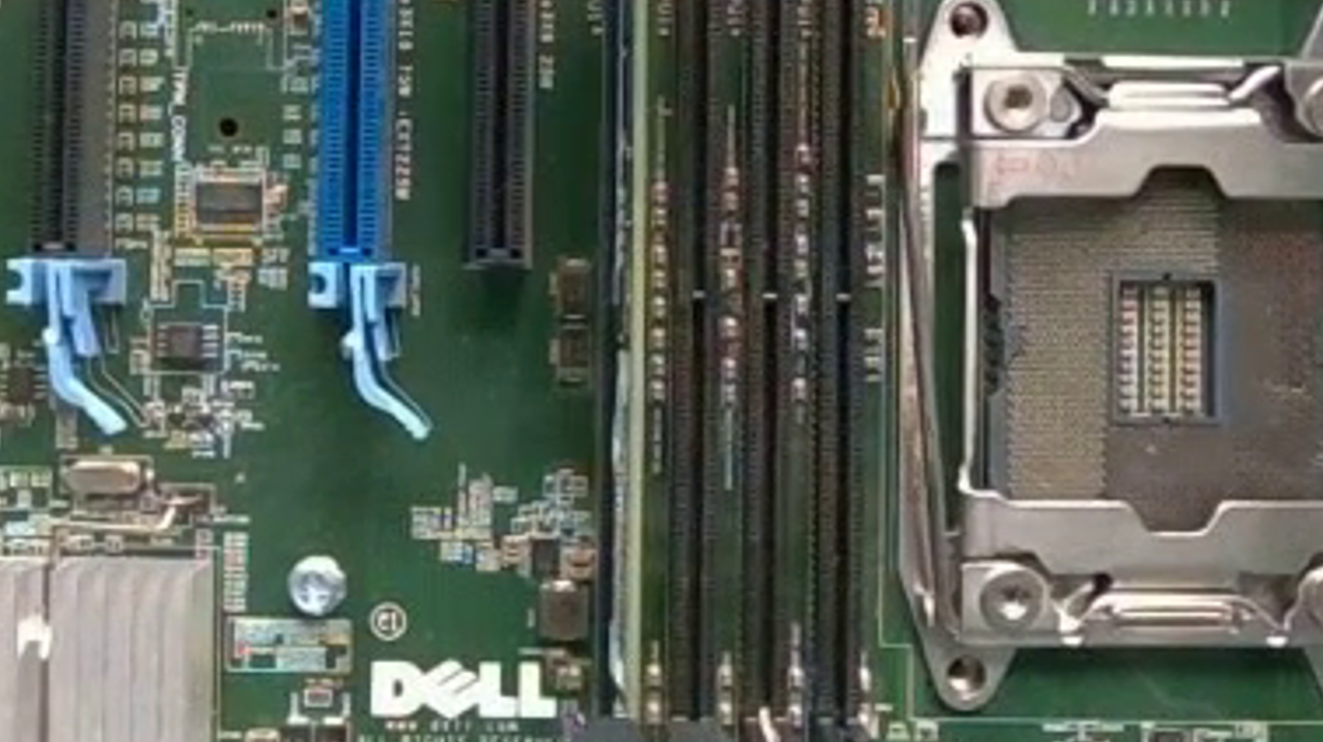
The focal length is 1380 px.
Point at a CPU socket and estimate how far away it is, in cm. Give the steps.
Pixel: (1167, 372)
Endpoints: (1170, 61), (1170, 645)
Span in the image = 645 - 61 = 584 px
True span ~ 8.3 cm
Depth = focal length * true span / span in the image = 1380 * 8.3 / 584 = 19.6 cm
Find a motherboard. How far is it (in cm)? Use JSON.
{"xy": [512, 85], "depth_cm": 19.6}
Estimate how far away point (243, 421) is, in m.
0.199
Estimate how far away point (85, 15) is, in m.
0.195
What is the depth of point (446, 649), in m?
0.198
